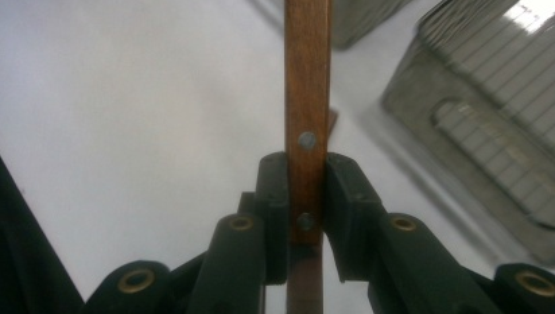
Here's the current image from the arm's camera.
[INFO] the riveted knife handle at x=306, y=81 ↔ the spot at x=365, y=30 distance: 6 in.
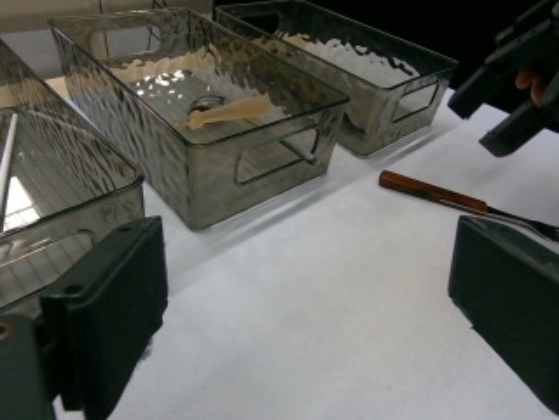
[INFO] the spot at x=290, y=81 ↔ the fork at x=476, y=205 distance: 8 in.
